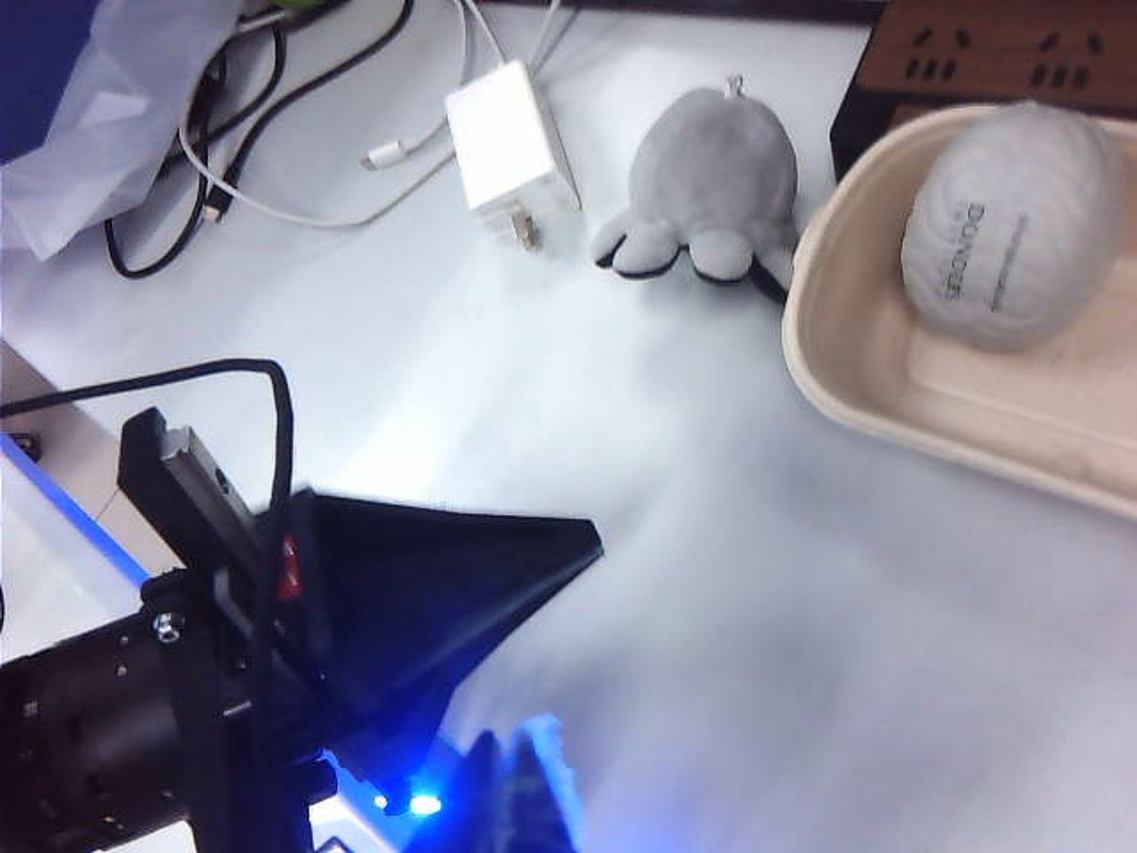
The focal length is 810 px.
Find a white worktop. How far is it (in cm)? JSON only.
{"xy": [745, 534], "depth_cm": 29.6}
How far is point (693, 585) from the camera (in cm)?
29.7
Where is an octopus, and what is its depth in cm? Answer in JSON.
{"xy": [700, 191], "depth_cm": 27.3}
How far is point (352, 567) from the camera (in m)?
0.228
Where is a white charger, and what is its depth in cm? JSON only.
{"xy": [510, 150], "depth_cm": 35.4}
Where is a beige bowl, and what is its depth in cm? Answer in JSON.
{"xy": [853, 381], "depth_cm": 28.4}
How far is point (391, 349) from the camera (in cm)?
38.3
